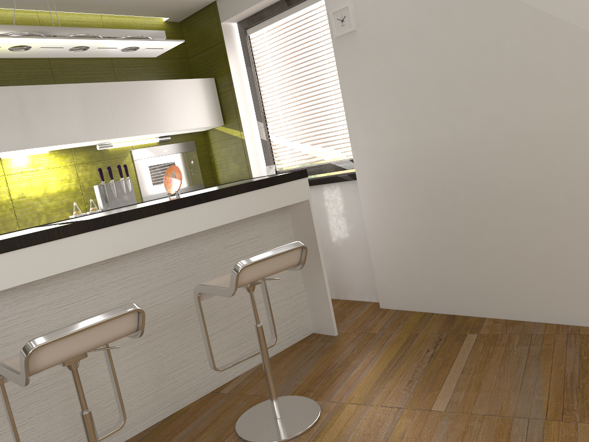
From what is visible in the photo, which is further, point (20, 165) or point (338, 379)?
point (20, 165)

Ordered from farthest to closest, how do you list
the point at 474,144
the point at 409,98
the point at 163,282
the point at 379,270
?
the point at 379,270
the point at 409,98
the point at 474,144
the point at 163,282

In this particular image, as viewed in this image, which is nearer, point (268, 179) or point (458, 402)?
point (458, 402)

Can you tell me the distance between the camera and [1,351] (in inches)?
86.6

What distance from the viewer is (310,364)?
305 cm

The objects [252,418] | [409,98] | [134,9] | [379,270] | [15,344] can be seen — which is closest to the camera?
[15,344]

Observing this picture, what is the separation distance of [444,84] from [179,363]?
2.24 meters

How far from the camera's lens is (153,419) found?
2.69m

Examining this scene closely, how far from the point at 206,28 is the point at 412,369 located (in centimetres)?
345

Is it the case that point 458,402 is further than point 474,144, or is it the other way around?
point 474,144

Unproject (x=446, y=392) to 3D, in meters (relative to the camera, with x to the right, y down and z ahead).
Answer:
(0.72, 0.81, 2.42)

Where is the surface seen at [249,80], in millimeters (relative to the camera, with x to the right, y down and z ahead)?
(-407, -1262, 4597)

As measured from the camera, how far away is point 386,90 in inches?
132

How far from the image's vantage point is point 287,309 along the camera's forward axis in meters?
3.40

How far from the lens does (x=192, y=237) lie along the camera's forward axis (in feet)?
9.54

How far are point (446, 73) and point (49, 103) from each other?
271 cm

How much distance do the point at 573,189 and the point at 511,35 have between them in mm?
883

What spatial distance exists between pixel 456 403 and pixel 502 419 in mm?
229

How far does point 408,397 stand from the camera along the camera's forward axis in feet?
8.01

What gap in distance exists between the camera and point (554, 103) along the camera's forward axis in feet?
8.78

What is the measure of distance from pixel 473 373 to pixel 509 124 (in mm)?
1371

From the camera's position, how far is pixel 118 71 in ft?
14.3

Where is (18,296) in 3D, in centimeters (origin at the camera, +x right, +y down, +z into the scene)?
(-122, 33, 226)
